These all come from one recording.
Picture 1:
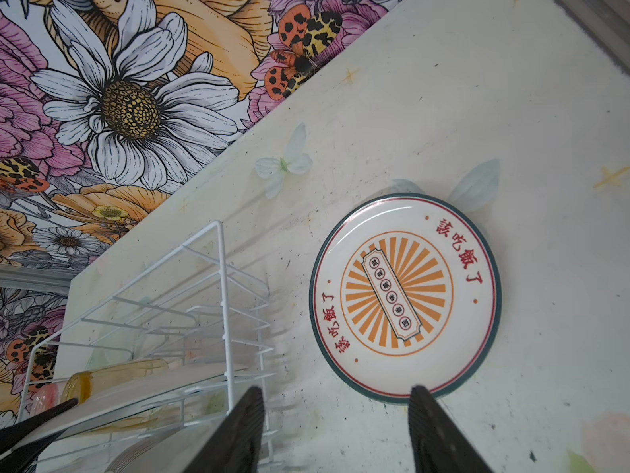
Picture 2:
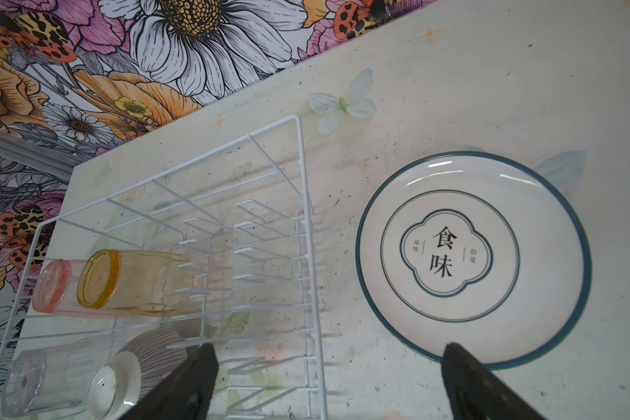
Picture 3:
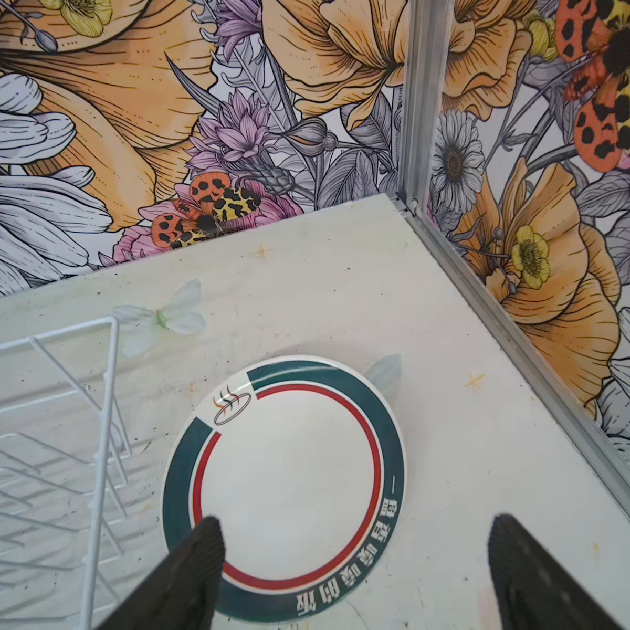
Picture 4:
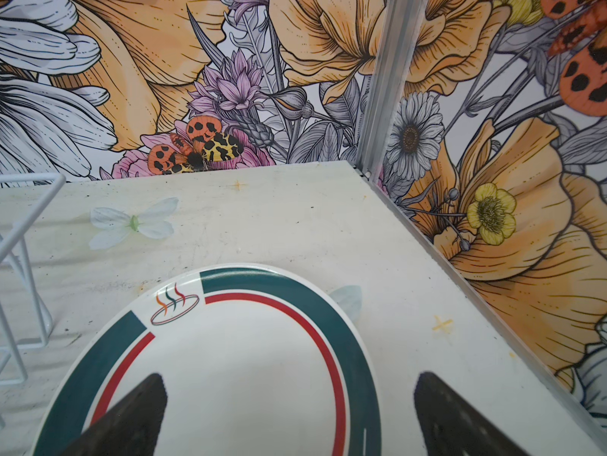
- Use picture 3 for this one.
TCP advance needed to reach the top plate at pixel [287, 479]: 140mm
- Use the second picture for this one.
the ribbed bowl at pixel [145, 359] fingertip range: 292mm
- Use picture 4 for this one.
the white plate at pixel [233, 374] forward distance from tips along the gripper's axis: 54mm
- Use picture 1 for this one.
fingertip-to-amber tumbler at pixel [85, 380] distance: 370mm
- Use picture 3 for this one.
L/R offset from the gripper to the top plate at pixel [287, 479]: Left 51mm
